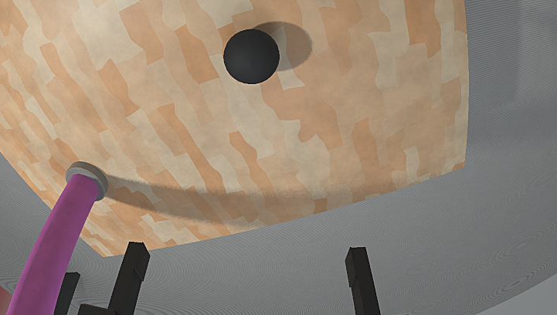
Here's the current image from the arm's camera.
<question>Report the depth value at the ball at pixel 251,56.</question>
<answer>The camera sees the ball at pixel 251,56 at a depth of 30.8 centimeters.</answer>
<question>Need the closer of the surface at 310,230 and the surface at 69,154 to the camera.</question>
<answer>Looking at the surface at 310,230 and the surface at 69,154, the camera sits closer to the surface at 69,154.</answer>
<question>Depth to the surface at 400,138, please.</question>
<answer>By my estimate, the surface at 400,138 is 46.7 centimeters from the camera.</answer>
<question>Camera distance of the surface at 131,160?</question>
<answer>The camera is separated from the surface at 131,160 by 47.5 centimeters.</answer>
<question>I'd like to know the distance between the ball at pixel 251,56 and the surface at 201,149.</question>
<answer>Measured in 3D, the distance from the ball at pixel 251,56 to the surface at 201,149 is 20.6 centimeters.</answer>
